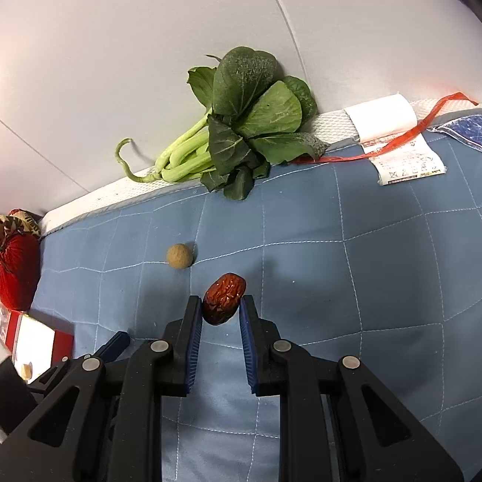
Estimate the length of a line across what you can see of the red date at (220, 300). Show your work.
Physical size ~ 3.2 cm
Edge pixels: (210, 324), (233, 273)
Size in the image = sqrt((233 - 210)**2 + (324 - 273)**2) = 56 px
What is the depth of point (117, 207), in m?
0.297
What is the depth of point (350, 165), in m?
0.164
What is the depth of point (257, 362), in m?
0.072
